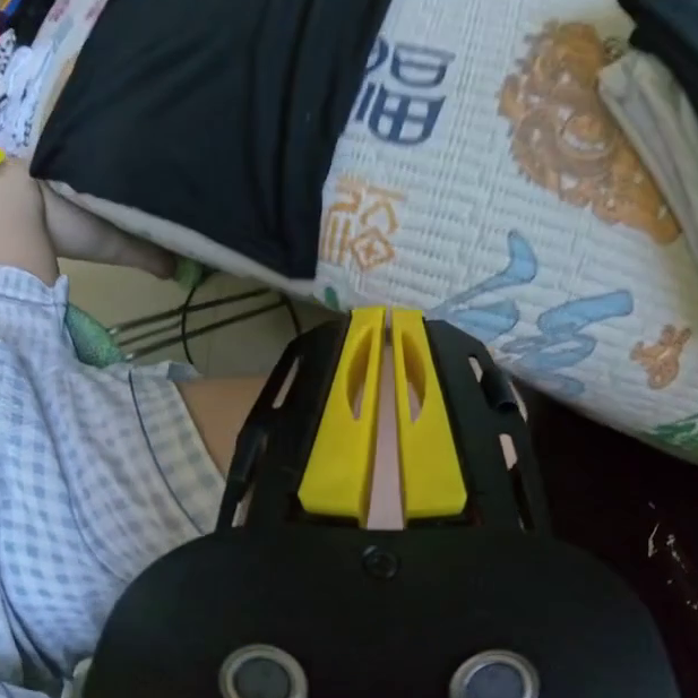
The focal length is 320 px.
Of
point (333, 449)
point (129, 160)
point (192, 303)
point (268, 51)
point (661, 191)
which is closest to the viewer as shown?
point (333, 449)

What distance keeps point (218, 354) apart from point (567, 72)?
1038mm

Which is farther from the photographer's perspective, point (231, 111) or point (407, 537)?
point (231, 111)

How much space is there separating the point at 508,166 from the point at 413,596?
0.250 m

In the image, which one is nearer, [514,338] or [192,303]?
[514,338]

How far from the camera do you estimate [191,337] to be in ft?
3.254

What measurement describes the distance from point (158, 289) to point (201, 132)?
921 mm

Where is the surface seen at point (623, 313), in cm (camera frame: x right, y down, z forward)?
(22.2, -2.4, 19.4)

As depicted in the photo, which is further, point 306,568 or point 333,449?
point 333,449

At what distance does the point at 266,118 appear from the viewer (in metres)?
0.221

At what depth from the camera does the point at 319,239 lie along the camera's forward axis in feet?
0.813

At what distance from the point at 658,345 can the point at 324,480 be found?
1.000 feet

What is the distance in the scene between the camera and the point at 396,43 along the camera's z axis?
0.179m

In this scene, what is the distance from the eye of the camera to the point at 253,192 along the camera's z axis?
0.815ft

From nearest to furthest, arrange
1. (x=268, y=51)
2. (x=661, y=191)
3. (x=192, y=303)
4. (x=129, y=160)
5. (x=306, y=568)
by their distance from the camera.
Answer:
(x=306, y=568) → (x=661, y=191) → (x=268, y=51) → (x=129, y=160) → (x=192, y=303)

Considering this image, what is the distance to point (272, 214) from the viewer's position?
248mm

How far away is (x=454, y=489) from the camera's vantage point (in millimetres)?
62

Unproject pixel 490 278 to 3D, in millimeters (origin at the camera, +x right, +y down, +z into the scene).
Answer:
(104, -51, 215)

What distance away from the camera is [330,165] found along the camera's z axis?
0.736 feet

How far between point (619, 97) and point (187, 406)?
514mm

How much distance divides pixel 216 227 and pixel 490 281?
0.821ft

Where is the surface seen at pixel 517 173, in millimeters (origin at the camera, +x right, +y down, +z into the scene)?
(122, -128, 187)

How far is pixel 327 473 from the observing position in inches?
2.67
